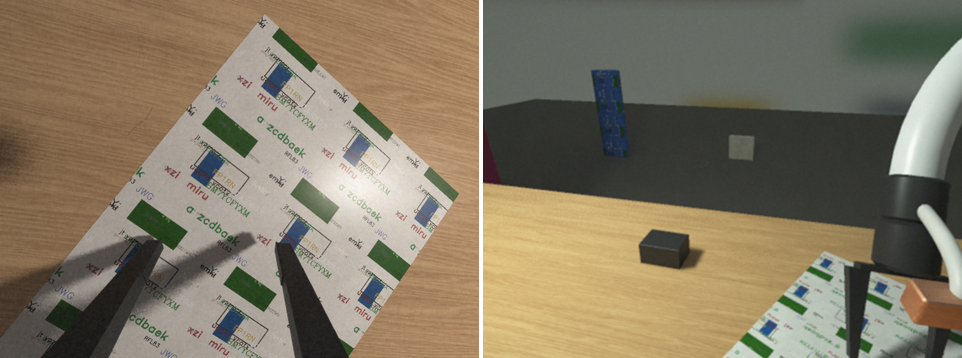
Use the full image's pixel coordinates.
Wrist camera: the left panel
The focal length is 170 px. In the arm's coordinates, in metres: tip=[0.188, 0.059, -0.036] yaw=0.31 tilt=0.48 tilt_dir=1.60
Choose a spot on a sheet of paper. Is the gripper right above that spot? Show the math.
Sheet of paper: at (243, 199)
Where the gripper would land: (218, 238)
Error right in the image: about 0.017 m
Error up in the image: about 0.028 m
Image right, in the arm's axes = (cos(yaw), sin(yaw)) = (cos(0.31), sin(0.31)) = (0.952, 0.305)
Image up, in the arm's axes = (-sin(yaw), cos(yaw)) = (-0.305, 0.952)
Move = error right * image right + error up * image up = 0.017 * (0.952, 0.305) + 0.028 * (-0.305, 0.952) = (0.008, 0.032) m
Goal = tip + move = (0.188, 0.059) + (0.008, 0.032) = (0.196, 0.091) m
Distance to move = sqrt(0.008^2 + 0.032^2) = 0.033 m
Lined up (within 0.02 m)? 0.033 >= 0.02, so no
